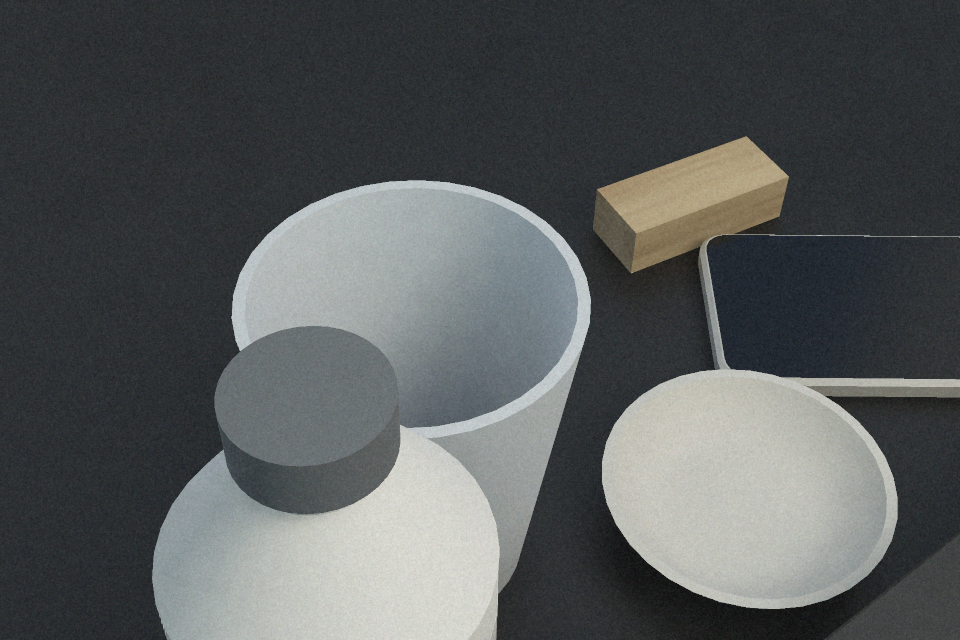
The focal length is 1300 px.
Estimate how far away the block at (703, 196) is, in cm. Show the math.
True size ~ 6.8 cm
Edges: (599, 236), (778, 168)
Size in the image = sqrt((778 - 599)**2 + (236 - 168)**2) = 191 px
Distance = focal length * true size / size in the image = 1300 * 6.8 / 191 = 46.3 cm
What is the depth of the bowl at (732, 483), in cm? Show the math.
True size ~ 8.2 cm
Edges: (607, 442), (892, 537)
Size in the image = sqrt((892 - 607)**2 + (537 - 442)**2) = 300 px
Distance = focal length * true size / size in the image = 1300 * 8.2 / 300 = 35.5 cm
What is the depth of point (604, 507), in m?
0.385
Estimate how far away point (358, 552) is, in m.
0.221
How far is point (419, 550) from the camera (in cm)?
22.8
